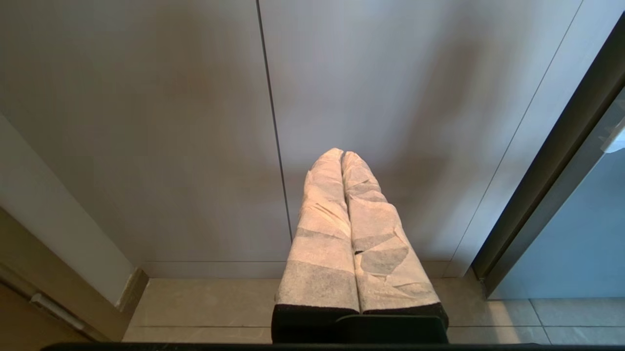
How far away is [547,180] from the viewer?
2.158 feet

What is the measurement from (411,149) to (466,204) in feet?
0.787

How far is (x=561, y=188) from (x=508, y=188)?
102 mm

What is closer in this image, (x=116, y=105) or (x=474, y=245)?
(x=116, y=105)

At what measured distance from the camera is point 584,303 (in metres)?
0.925

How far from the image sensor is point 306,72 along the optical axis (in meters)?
0.514

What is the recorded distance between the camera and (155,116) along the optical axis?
564 millimetres

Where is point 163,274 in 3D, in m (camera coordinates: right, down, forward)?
(-0.449, 0.289, 0.959)

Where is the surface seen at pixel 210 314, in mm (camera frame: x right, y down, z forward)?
(-295, 394, 921)

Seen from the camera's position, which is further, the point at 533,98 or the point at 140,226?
the point at 140,226

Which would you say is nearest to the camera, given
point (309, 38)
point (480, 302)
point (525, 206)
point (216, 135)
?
point (309, 38)

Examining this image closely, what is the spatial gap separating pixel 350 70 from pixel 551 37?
0.306 metres

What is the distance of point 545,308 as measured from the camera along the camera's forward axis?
918 mm

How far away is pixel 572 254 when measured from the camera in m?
0.755

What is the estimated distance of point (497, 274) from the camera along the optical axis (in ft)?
2.857

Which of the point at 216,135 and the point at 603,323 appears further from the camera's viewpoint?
the point at 603,323

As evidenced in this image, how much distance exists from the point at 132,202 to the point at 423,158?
2.128ft

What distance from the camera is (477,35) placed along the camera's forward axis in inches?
18.70

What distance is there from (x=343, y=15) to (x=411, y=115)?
215mm

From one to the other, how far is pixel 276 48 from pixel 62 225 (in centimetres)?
58.2

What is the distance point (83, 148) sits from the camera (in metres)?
0.609

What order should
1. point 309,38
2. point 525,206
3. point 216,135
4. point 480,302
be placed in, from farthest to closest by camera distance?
point 480,302 > point 525,206 > point 216,135 > point 309,38

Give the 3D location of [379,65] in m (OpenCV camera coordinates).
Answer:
(0.107, -0.181, 0.507)
